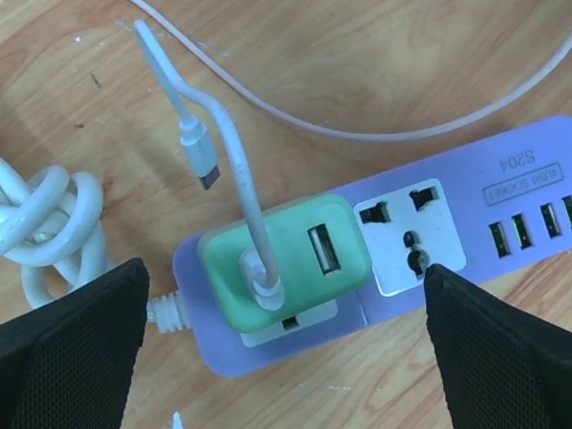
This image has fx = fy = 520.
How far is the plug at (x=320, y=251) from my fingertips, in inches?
0.9
